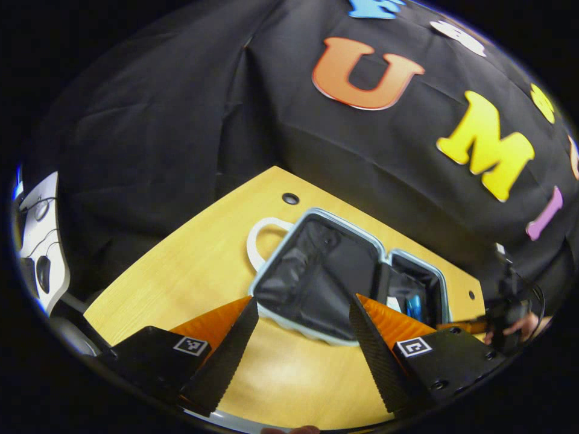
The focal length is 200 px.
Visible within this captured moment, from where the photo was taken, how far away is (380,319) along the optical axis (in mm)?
94

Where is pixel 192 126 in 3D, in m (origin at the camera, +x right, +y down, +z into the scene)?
(-0.340, -0.347, 0.530)

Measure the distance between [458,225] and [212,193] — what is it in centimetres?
97.5

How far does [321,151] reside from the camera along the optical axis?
0.586 meters

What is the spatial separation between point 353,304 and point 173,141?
2.352 ft

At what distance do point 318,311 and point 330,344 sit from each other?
89 millimetres

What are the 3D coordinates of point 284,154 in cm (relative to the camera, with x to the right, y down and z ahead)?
(-2.2, -25.1, 64.6)

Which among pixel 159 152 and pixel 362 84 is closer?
pixel 362 84

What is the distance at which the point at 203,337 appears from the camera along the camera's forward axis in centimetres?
7.8

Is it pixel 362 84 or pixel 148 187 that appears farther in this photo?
pixel 148 187

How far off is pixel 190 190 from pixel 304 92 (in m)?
0.588

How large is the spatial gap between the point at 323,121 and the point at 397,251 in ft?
1.572

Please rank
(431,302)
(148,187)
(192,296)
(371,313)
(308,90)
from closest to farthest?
(371,313) → (192,296) → (431,302) → (308,90) → (148,187)

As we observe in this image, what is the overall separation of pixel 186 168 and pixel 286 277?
0.597m

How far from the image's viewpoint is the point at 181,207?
73.8 centimetres

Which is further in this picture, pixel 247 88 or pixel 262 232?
pixel 247 88

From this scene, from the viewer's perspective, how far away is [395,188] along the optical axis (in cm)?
54.3

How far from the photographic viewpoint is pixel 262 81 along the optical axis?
49.2 centimetres

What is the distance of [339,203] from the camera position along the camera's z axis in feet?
2.074

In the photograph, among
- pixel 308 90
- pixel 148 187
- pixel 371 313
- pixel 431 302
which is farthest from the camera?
pixel 148 187

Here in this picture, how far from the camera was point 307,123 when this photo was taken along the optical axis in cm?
54.7

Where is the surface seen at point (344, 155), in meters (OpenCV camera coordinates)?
(0.168, -0.220, 0.562)

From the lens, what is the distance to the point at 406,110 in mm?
400
